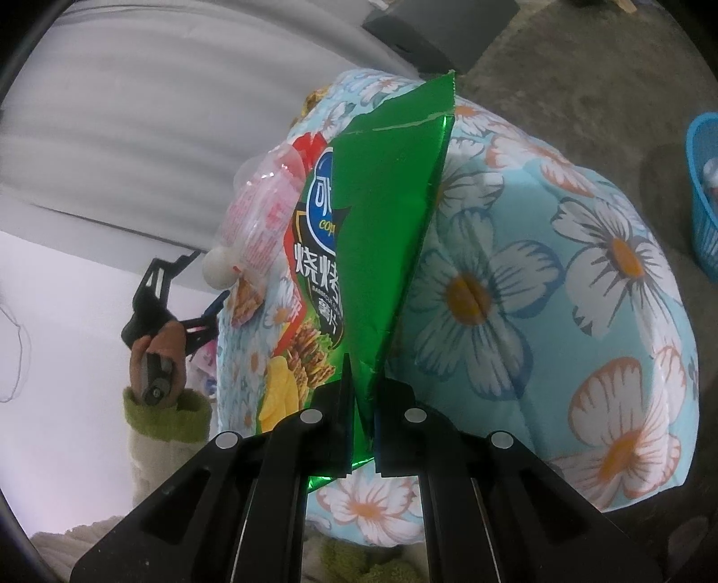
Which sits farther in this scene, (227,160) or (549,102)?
(227,160)

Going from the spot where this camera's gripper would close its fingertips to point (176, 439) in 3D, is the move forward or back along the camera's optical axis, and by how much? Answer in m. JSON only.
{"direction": "forward", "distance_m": 0.104}

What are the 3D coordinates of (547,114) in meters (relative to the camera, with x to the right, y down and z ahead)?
(0.497, -0.513, 0.519)

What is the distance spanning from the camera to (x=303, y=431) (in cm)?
7.2

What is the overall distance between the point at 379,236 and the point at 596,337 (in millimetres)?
83

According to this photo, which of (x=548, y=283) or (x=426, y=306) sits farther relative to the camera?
(x=426, y=306)

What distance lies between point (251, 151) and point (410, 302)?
52.22 inches

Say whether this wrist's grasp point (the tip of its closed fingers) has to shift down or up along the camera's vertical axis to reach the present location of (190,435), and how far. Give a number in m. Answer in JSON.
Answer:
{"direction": "down", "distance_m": 0.124}

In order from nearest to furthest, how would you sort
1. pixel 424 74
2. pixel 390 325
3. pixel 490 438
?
pixel 490 438, pixel 390 325, pixel 424 74

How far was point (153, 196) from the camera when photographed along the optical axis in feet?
3.712

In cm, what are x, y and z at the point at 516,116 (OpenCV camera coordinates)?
(43.9, -54.2, 60.2)

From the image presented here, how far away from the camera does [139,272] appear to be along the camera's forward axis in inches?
48.69

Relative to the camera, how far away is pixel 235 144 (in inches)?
41.17

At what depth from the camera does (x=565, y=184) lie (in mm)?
91

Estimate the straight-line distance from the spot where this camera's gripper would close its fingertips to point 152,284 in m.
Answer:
0.349

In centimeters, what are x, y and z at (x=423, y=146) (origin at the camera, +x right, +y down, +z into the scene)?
(1.7, -4.8, 7.6)

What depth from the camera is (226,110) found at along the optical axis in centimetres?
88.7

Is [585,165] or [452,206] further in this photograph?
[585,165]

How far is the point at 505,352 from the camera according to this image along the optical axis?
3.61 inches

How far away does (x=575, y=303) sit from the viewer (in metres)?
0.078

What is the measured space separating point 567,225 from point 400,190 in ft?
0.223

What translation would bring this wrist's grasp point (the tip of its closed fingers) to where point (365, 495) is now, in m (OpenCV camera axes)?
(-0.002, 0.080, 0.006)

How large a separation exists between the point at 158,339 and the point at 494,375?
0.370 m

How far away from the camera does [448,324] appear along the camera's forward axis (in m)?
0.112

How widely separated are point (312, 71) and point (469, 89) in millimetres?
611

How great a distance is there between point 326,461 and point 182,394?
307 millimetres

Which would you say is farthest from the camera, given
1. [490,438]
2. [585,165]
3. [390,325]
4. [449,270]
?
[585,165]
